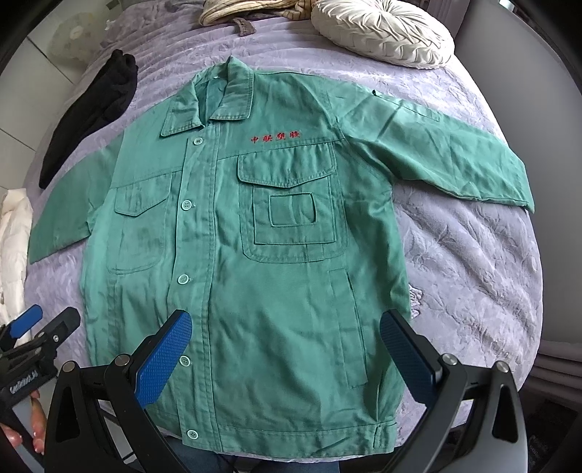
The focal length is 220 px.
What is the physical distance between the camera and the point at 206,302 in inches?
9.65

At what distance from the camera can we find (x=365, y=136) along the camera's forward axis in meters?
0.283

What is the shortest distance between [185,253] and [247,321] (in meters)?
0.128

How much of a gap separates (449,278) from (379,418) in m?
0.199

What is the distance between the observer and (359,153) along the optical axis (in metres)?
0.270

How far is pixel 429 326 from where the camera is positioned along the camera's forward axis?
0.223 meters

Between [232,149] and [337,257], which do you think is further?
[232,149]

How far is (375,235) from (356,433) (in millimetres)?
243

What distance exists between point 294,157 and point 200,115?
199mm

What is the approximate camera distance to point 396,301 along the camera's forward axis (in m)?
0.228

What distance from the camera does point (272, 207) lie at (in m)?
0.282

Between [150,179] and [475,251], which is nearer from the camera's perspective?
[475,251]

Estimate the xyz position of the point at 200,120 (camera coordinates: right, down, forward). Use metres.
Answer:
(-0.148, -0.221, 0.326)

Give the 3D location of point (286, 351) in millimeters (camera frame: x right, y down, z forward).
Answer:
(1, 112, 221)

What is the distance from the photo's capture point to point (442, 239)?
9.89 inches

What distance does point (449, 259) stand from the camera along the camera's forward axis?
245mm

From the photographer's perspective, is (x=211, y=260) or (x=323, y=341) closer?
(x=323, y=341)
